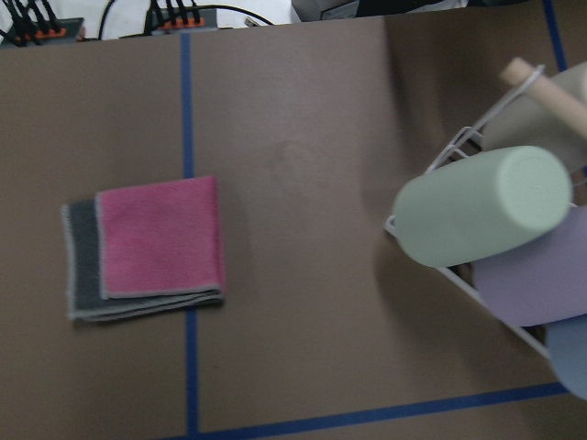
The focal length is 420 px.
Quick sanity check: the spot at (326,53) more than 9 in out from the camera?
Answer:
yes
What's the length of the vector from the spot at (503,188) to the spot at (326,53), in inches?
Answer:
The distance is about 10.3 in.
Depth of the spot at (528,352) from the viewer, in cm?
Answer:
Somewhere near 38.3 cm.
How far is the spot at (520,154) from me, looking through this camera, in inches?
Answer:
Maybe 10.5 in.
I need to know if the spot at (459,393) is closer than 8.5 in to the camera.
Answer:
no
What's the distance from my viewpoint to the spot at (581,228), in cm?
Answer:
That's 26.3 cm.
